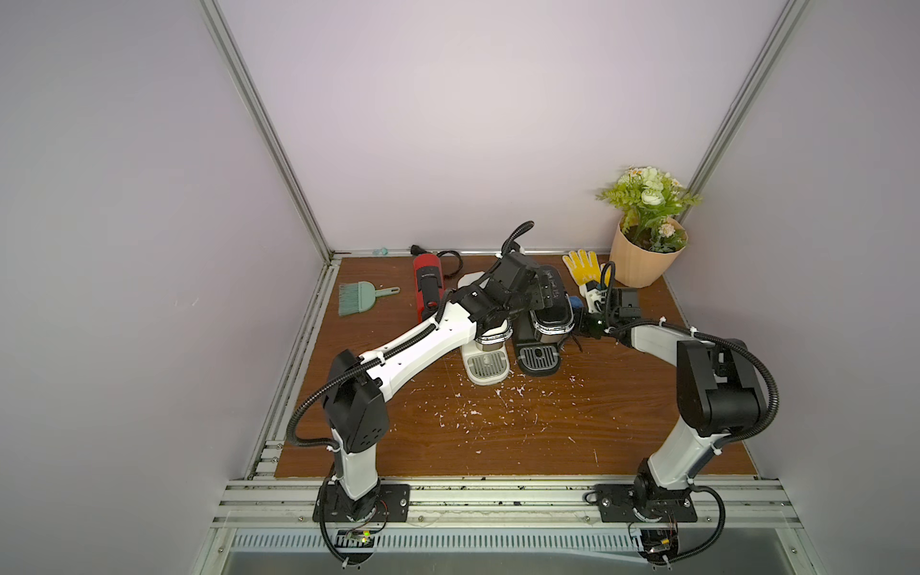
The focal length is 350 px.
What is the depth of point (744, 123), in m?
0.87
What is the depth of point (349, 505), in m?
0.63
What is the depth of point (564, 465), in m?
0.80
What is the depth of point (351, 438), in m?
0.47
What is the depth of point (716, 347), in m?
0.54
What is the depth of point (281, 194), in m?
1.01
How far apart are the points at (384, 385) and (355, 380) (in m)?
0.09
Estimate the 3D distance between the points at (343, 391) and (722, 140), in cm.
107.8
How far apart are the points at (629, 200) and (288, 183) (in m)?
0.97
